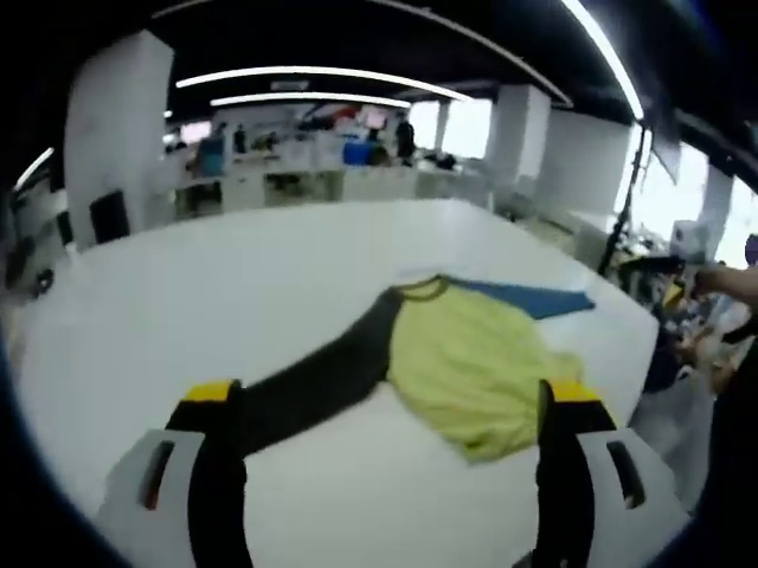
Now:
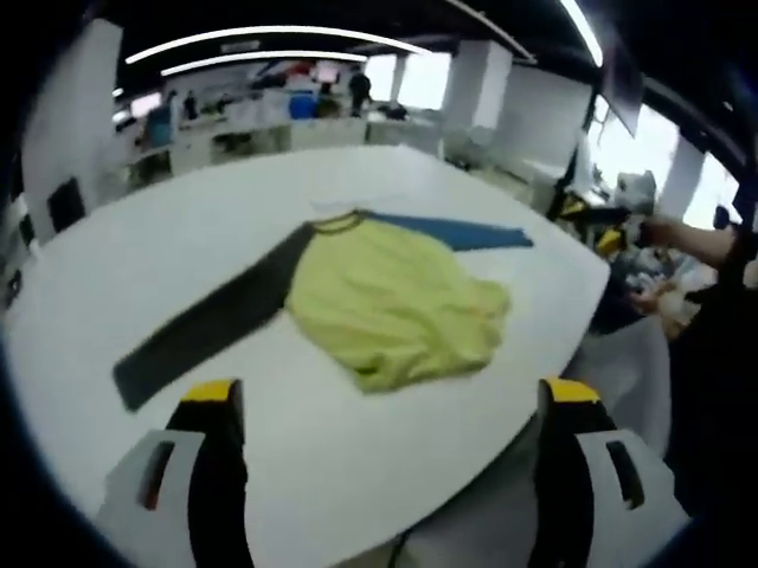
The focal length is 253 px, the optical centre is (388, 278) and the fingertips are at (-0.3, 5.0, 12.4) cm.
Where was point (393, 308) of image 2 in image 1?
[492, 382]
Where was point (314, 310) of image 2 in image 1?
[417, 384]
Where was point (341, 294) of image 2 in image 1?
[439, 366]
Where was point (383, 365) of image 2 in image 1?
[489, 439]
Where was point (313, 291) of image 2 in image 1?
[413, 364]
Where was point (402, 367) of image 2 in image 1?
[505, 440]
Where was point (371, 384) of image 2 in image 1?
[477, 456]
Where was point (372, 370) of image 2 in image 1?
[478, 444]
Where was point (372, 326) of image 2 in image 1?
[475, 401]
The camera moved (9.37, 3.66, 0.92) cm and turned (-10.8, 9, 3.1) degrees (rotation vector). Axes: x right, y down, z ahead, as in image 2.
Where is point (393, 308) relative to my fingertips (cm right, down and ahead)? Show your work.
Same point in image 1: (492, 382)
Lens distortion: too large to triangulate
Depth ≈ 34.8 cm
Right of the camera = (x - centre x) * depth / focal length = (393 - 388) * 34.8 / 253 = 0.7 cm
Down from the camera = (y - centre y) * depth / focal length = (308 - 278) * 34.8 / 253 = 4.1 cm
From the fingertips = (right, down, depth) - fingertips = (0.7, 4.1, 34.8) - (-0.3, 5.0, 12.4) = (1.0, -0.9, 22.4) cm
If I closed now, would that point be between the fingertips? no
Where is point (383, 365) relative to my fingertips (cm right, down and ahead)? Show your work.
Same point in image 1: (489, 439)
Lens distortion: too large to triangulate
Depth ≈ 26.8 cm
Right of the camera ≈ -0.6 cm
Down from the camera ≈ 9.6 cm
From the fingertips = (right, down, depth) - fingertips = (-0.6, 9.6, 26.8) - (-0.3, 5.0, 12.4) = (-0.3, 4.6, 14.4) cm
If I closed now, would that point be between the fingertips? no
